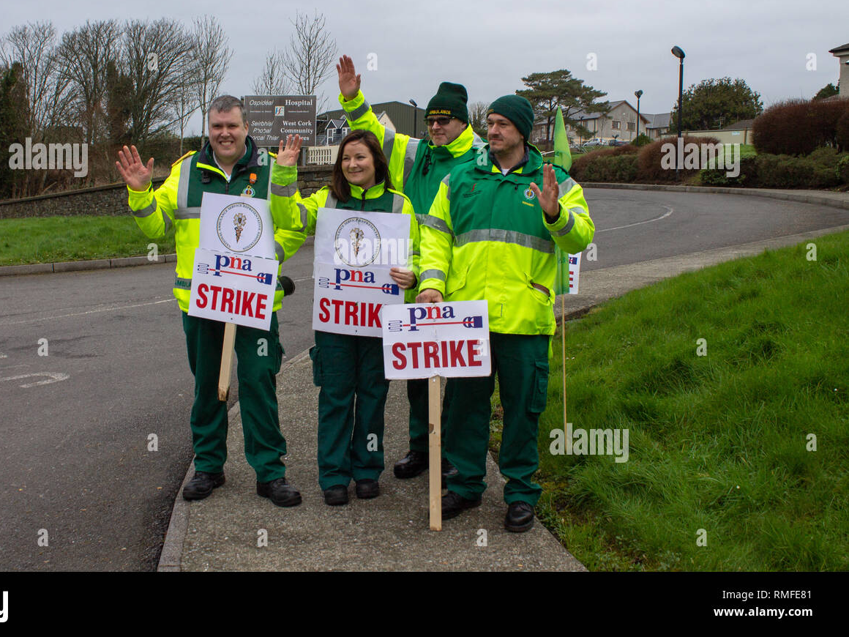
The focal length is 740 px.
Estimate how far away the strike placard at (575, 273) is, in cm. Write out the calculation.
Edges: (575, 253), (575, 294)
Real size ≈ 30.9 cm
Size in the image = 294 − 253 = 41 px
Distance = focal length × real size ÷ size in the image = 740 × 30.9 ÷ 41 = 557.7 cm
